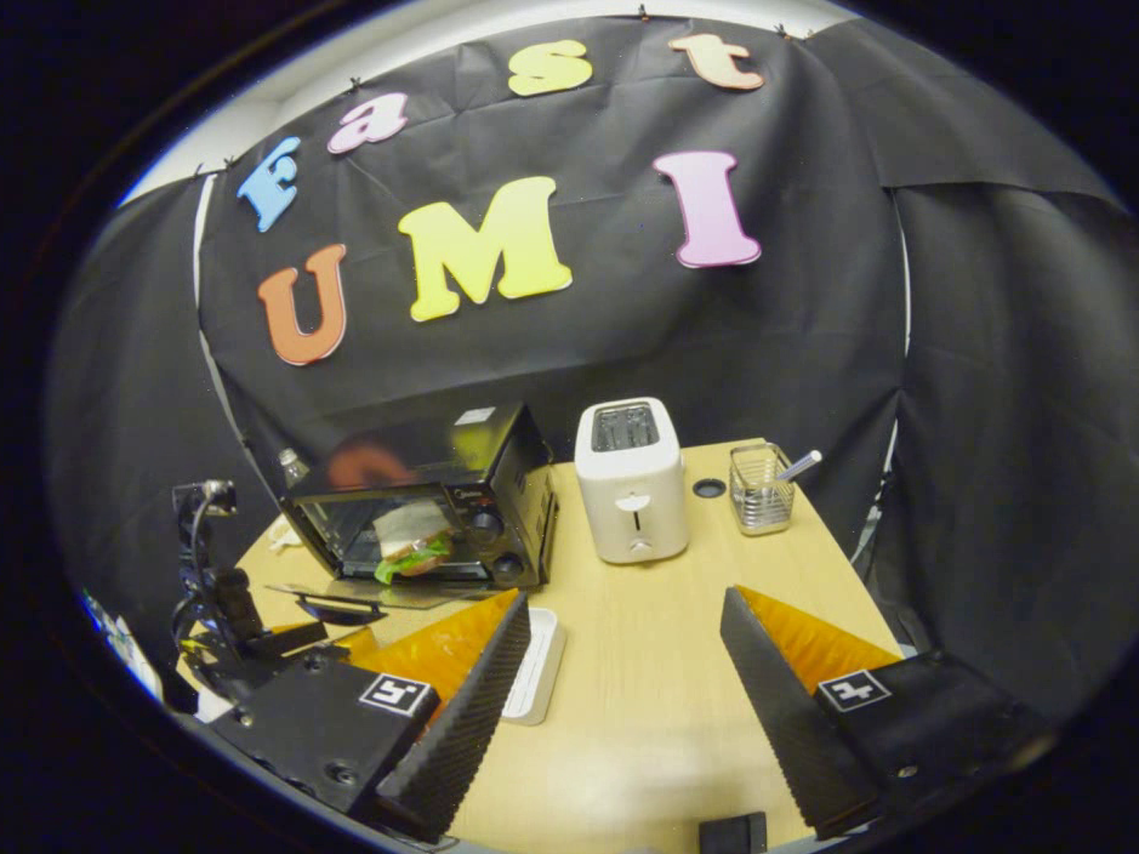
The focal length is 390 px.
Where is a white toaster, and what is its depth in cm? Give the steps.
Position in the image: (630, 462)
Opposite edges: (580, 487), (685, 473)
Size in the image = √((685 − 580)² + (487 − 473)²) = 106 px
True size ≈ 11.8 cm
Distance = focal length × true size / size in the image = 390 × 11.8 / 106 = 43.4 cm
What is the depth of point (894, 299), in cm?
59.9
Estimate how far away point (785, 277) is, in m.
0.622
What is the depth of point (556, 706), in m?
0.297
